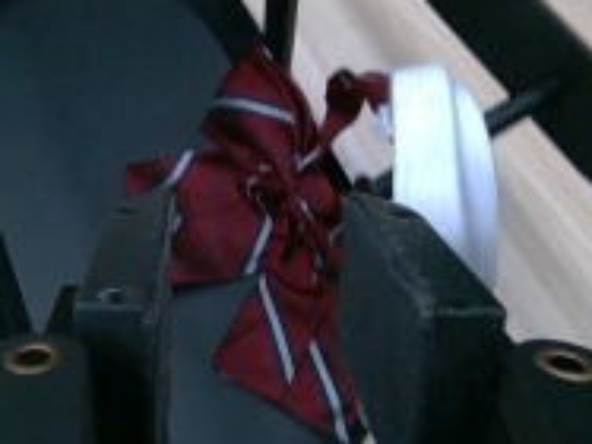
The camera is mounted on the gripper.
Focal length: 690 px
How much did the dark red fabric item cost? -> Can't tell from the photo.
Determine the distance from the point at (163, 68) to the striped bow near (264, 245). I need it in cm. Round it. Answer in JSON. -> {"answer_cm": 11}
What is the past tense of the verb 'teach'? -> Taught.
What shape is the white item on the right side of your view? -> It is rounded, like a curved band or part of a ring.
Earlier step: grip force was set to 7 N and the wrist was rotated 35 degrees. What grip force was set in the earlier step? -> The grip force was set to 7 N.
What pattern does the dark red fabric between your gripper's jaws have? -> Pale diagonal stripes with dark edges.
